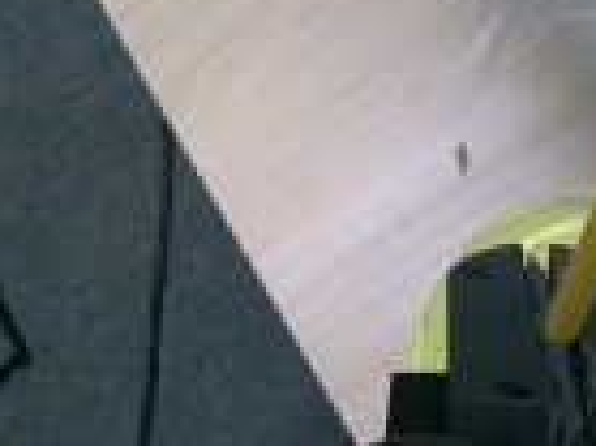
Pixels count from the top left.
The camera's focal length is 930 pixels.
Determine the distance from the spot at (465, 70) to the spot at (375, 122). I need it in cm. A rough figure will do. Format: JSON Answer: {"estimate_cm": 5}
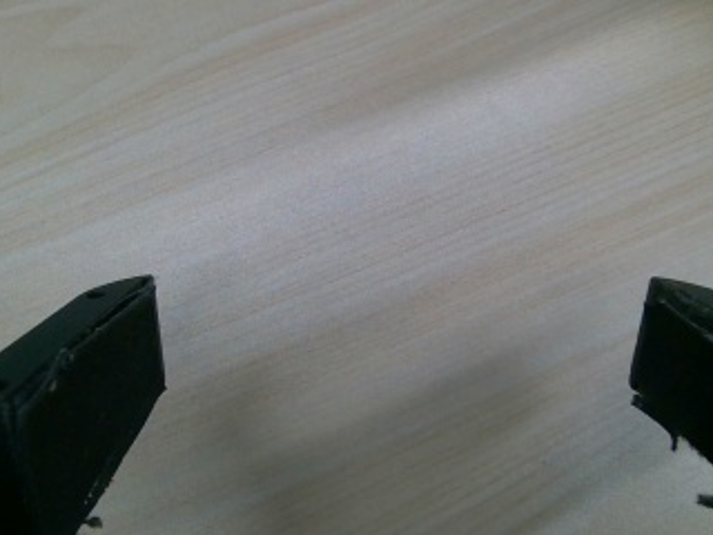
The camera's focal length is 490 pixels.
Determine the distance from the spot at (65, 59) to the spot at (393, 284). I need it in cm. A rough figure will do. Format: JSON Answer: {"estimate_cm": 12}
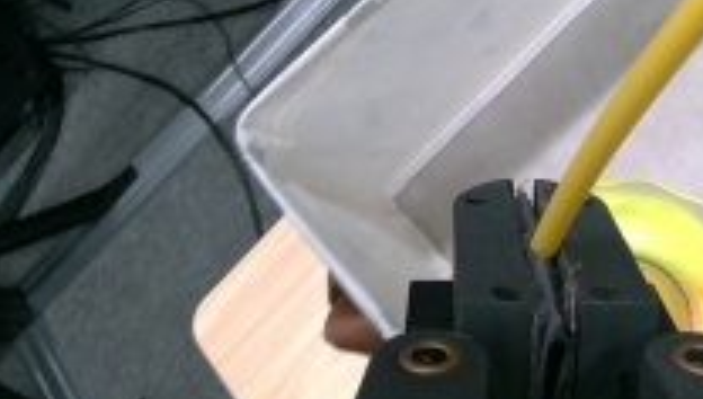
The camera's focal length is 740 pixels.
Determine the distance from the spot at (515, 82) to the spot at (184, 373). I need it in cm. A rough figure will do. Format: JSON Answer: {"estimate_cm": 104}
